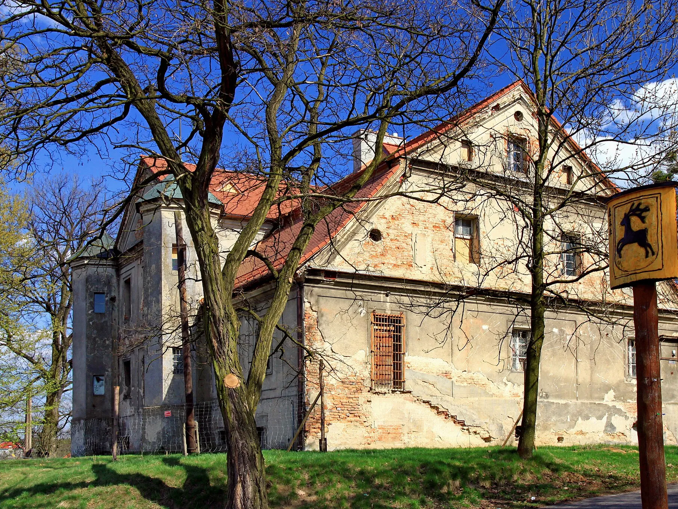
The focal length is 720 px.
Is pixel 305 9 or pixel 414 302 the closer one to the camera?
pixel 305 9

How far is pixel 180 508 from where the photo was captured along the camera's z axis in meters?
12.6

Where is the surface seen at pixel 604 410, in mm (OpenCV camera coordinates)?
(8031, 4714, 21633)

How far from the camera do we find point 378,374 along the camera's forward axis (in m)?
18.7

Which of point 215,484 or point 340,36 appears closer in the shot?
point 340,36

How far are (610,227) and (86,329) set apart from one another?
82.3 feet

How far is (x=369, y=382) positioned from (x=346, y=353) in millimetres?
932

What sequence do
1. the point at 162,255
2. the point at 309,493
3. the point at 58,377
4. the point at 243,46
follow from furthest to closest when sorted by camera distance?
the point at 58,377 > the point at 162,255 > the point at 309,493 > the point at 243,46

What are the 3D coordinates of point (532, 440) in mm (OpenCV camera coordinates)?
(3922, 3782, 14569)

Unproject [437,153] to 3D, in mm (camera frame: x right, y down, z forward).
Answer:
(2759, -2837, 20233)

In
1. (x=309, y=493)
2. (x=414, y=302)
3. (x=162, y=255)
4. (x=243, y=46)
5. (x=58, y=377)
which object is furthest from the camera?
(x=58, y=377)

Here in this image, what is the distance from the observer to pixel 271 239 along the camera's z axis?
82.3 ft

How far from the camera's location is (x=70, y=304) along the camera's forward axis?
33081 mm

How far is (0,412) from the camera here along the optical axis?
945 inches

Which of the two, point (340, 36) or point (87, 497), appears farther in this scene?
point (87, 497)

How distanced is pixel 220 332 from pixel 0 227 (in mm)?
16299

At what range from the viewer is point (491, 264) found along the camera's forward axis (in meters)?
17.5

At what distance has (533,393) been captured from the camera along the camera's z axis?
14.4m

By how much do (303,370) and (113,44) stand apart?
944cm

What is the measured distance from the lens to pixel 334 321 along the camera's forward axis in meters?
18.4

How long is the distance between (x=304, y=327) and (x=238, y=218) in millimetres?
8659

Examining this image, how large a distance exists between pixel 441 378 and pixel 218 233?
31.8 ft

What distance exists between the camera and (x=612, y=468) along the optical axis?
1494 cm
